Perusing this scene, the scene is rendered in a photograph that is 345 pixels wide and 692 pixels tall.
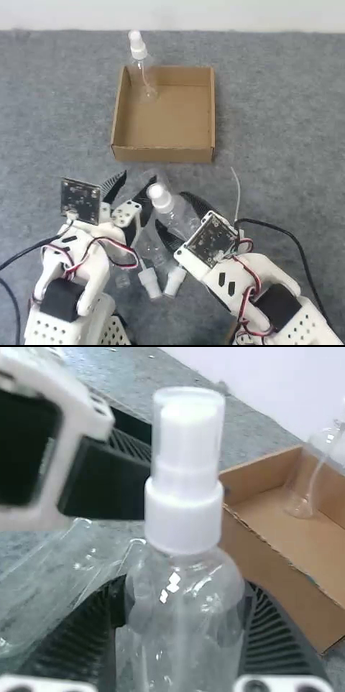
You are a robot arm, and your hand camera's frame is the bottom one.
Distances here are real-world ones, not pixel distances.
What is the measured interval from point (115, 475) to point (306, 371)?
462 millimetres

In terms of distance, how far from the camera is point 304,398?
471 millimetres

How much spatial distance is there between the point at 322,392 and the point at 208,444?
446mm

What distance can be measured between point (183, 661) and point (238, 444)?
14.38 inches

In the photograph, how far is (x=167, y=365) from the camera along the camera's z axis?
1.946ft

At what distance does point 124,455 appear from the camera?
93mm

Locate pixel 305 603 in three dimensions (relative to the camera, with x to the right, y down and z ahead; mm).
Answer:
(94, 59, 225)

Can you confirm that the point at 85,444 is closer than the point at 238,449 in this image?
Yes

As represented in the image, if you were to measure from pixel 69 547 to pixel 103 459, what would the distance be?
0.609 feet

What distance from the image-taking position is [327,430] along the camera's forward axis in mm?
297

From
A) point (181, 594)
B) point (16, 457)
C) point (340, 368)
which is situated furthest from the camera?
point (340, 368)

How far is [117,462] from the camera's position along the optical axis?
0.092m

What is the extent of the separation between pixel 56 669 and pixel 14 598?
161mm

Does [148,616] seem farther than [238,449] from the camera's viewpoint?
No

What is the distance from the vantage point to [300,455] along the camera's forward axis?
1.071 feet

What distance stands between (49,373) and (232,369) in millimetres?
533

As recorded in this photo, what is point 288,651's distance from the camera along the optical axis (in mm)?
86

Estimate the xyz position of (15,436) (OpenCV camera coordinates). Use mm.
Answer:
(-38, -20, 80)

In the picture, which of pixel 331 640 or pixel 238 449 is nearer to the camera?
pixel 331 640

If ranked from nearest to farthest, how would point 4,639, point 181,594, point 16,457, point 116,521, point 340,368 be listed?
point 16,457, point 181,594, point 4,639, point 116,521, point 340,368

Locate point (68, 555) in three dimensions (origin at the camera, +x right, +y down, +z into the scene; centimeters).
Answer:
(-8.1, 2.7, 25.4)

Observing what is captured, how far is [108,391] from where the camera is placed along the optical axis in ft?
1.542

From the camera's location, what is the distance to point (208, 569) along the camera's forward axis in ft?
0.358
